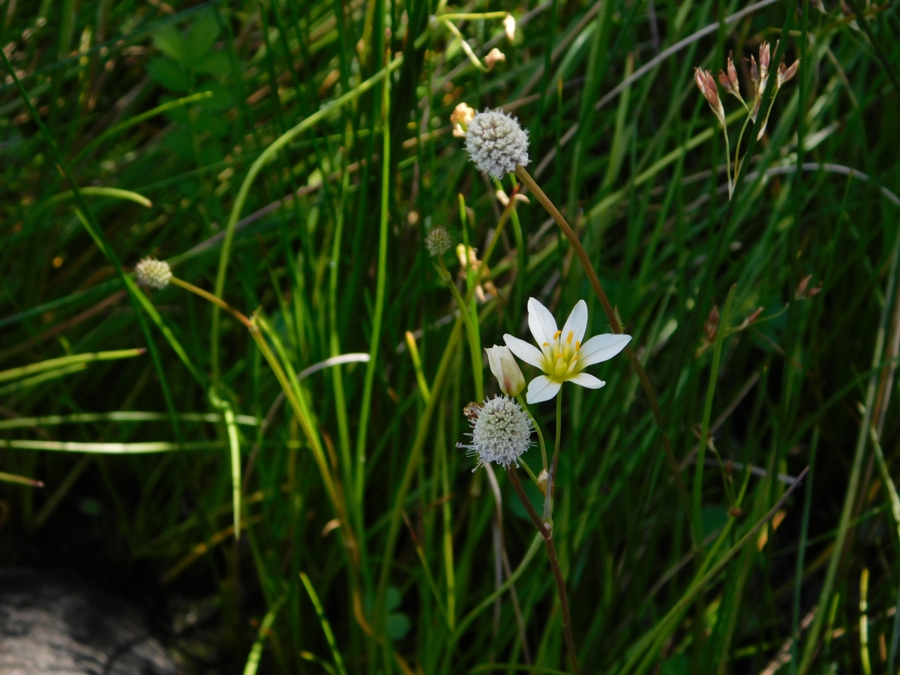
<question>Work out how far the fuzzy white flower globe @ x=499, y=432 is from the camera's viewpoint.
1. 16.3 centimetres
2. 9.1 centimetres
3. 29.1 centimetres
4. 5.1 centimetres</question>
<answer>1</answer>
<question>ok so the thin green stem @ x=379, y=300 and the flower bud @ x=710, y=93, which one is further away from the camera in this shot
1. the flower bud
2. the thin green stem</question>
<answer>2</answer>
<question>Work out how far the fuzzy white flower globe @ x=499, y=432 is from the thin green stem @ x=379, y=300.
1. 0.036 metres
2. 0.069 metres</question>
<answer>2</answer>
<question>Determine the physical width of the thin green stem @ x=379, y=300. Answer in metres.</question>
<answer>0.002 metres</answer>
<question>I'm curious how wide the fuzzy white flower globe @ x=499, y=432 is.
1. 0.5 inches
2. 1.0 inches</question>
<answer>1</answer>
